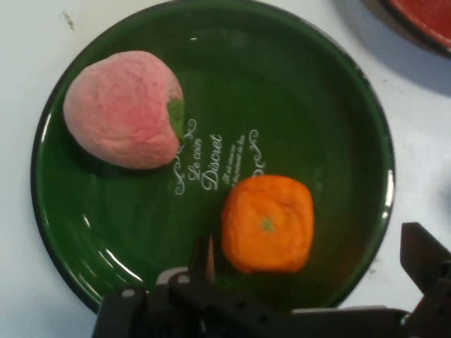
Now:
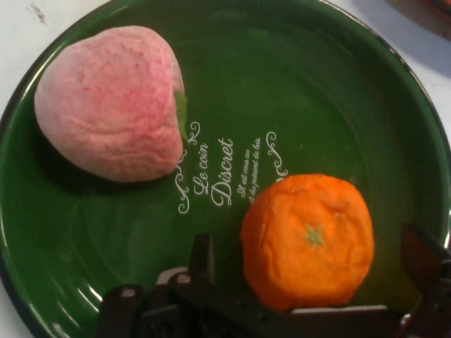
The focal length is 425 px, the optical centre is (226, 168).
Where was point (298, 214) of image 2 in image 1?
[256, 207]
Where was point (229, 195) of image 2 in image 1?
[216, 181]
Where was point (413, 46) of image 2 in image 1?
[388, 54]
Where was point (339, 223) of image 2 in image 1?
[287, 215]
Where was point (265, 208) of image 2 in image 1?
[233, 200]
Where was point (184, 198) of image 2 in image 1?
[180, 182]
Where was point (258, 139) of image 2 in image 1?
[242, 135]
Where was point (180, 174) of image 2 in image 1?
[178, 162]
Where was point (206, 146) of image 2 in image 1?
[200, 140]
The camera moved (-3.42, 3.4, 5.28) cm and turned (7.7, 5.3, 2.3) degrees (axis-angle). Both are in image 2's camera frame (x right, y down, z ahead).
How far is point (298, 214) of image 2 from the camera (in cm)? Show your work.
In image 1: (256, 207)
Lens distortion: small
With the camera's turn undone = (256, 207) rotated by (-7.7, -5.3, -2.3) degrees = (220, 265)
Shift in x = 220 - 298 = -78 px
Pixels from centre = 220 - 226 = -6 px
Depth = (focal length * move right - pixels from centre * move ahead) / shift = (425 * (-3.42) - (-6) * 5.28) / (-78) = (-1453.5 - (-31.68)) / (-78) = -1421.82 / (-78) = 18.2 cm
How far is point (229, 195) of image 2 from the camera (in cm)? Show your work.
In image 1: (216, 181)
Lens distortion: small
With the camera's turn undone = (216, 181) rotated by (-7.7, -5.3, -2.3) degrees = (178, 240)
Shift in x = 178 - 229 = -51 px
Pixels from centre = 178 - 226 = -48 px
Depth = (focal length * move right - pixels from centre * move ahead) / shift = (425 * (-3.42) - (-48) * 5.28) / (-51) = (-1453.5 - (-253.44)) / (-51) = -1200.06 / (-51) = 23.5 cm
